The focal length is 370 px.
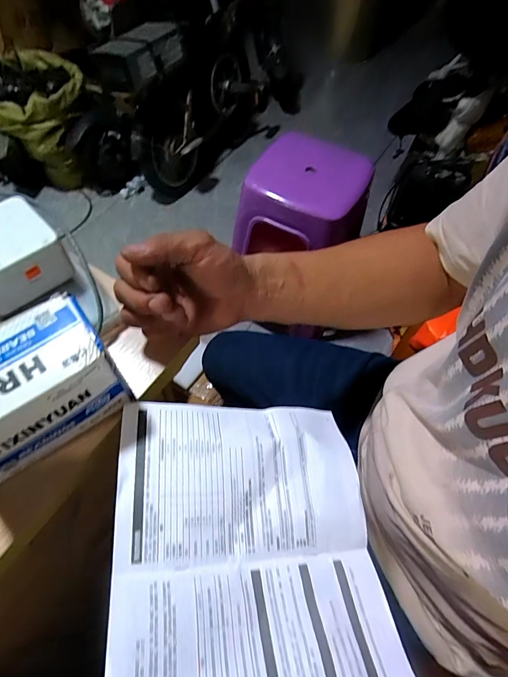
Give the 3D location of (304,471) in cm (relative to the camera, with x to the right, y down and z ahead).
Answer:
(4.5, 12.3, 33.3)

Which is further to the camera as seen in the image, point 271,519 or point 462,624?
point 462,624

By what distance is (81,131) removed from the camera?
4.597 ft

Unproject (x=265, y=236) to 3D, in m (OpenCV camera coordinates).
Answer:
(0.027, -0.276, 1.061)

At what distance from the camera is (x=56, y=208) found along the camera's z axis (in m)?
1.490

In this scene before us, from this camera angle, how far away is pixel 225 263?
339 mm

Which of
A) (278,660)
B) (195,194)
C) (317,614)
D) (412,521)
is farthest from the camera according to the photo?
(195,194)

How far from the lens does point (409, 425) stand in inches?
13.85

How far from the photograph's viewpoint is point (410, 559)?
36.1cm

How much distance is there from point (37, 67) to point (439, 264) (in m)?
1.658

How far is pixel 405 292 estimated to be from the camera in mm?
409

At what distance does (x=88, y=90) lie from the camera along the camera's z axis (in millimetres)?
1513

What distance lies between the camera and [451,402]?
325 millimetres

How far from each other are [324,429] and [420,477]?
0.095 meters

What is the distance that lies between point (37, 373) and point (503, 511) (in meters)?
0.345

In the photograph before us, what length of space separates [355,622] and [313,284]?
0.300m

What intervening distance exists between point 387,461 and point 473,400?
120mm

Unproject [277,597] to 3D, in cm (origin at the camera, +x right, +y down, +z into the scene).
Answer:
(1.8, 20.2, 27.4)

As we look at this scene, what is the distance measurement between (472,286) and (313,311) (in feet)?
0.478

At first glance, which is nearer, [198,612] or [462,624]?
[198,612]

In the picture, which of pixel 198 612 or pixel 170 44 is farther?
pixel 170 44

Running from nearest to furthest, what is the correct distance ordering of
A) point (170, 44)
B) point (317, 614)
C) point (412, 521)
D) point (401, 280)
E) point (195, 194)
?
point (317, 614), point (412, 521), point (401, 280), point (170, 44), point (195, 194)

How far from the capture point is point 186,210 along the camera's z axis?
1685 millimetres
